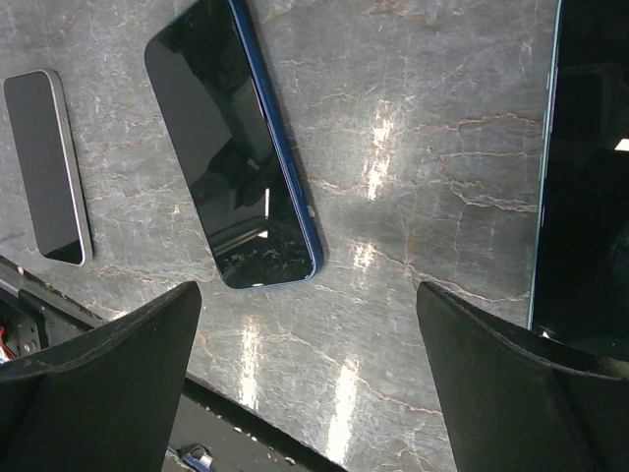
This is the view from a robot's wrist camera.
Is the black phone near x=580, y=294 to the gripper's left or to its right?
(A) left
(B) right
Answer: (B) right
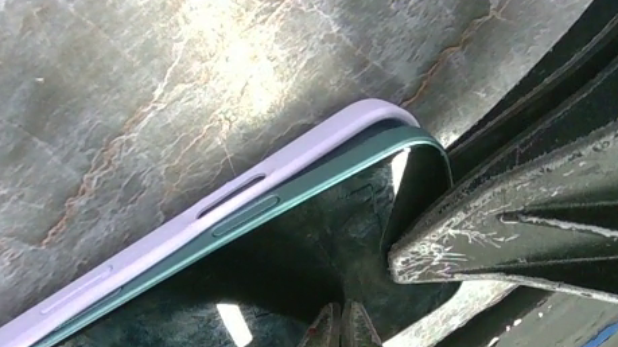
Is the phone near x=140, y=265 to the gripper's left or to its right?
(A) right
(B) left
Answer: (B) left
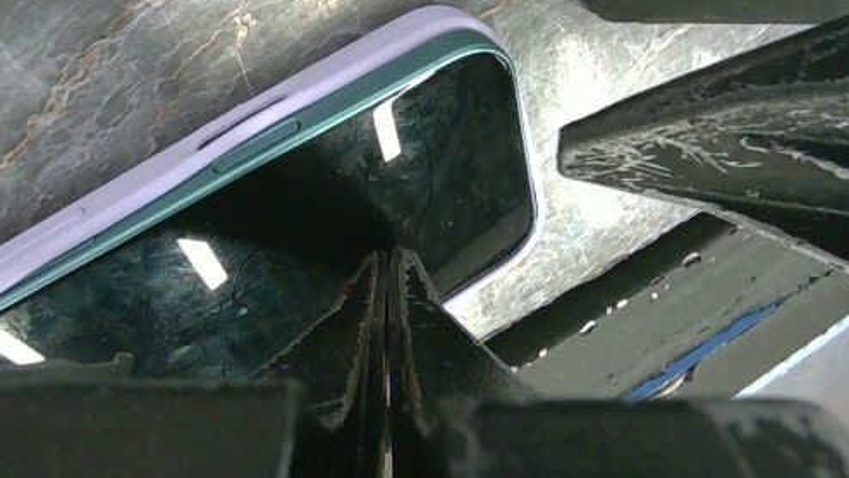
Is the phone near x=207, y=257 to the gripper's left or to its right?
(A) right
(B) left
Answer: (B) left
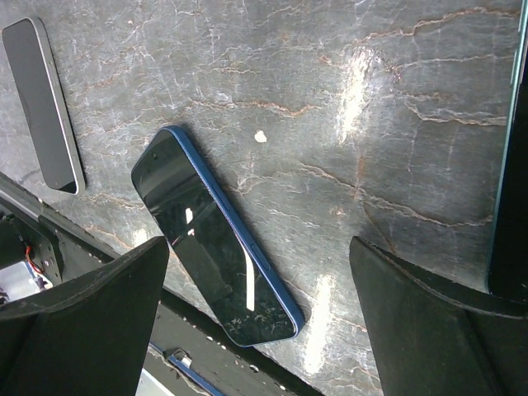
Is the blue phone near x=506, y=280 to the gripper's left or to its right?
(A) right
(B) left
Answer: (A) right
